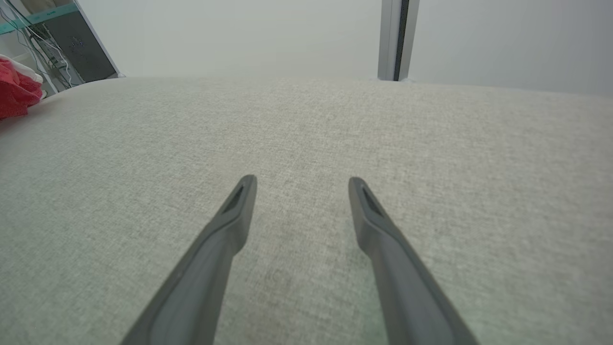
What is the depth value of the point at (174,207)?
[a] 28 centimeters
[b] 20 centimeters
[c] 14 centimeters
c
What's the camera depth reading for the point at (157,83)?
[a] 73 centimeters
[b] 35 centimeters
b
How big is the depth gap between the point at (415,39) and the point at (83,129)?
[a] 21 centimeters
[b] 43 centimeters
a
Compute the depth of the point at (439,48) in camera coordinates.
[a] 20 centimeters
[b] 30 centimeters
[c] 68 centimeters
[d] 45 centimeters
d
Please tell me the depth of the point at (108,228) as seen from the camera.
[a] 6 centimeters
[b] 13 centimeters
b
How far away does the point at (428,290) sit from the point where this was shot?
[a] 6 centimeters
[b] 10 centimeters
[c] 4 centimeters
a
